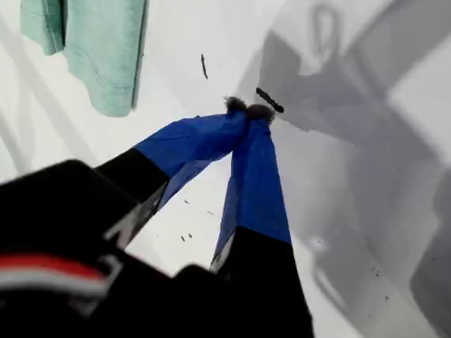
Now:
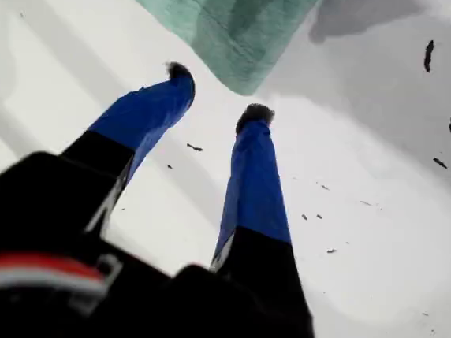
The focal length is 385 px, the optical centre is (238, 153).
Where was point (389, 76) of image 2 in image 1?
[191, 87]
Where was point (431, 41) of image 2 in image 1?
[202, 53]
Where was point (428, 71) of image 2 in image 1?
[207, 77]
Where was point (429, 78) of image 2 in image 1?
[209, 83]
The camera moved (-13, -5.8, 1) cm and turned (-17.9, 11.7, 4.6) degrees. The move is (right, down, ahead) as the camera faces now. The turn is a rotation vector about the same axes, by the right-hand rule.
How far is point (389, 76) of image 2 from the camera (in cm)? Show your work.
Same point in image 1: (191, 87)
Lens distortion: small
Without the rotation = (191, 87) rotated by (17.9, -11.7, -4.6) degrees = (85, -48)
Parallax in x = 85 - 389 = -304 px
Pixels from centre = 85 - 238 = -153 px
Depth = (focal length * move right - pixels from centre * move ahead) / parallax = (385 * (-13) - (-153) * 1) / (-304) = (-5005 - (-153)) / (-304) = -4852 / (-304) = 16.0 cm
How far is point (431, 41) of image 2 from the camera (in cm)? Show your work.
Same point in image 1: (202, 53)
Lens distortion: small
Without the rotation = (202, 53) rotated by (17.9, -11.7, -4.6) degrees = (92, -93)
Parallax in x = 92 - 431 = -339 px
Pixels from centre = 92 - 238 = -146 px
Depth = (focal length * move right - pixels from centre * move ahead) / parallax = (385 * (-13) - (-146) * 1) / (-339) = (-5005 - (-146)) / (-339) = -4859 / (-339) = 14.3 cm
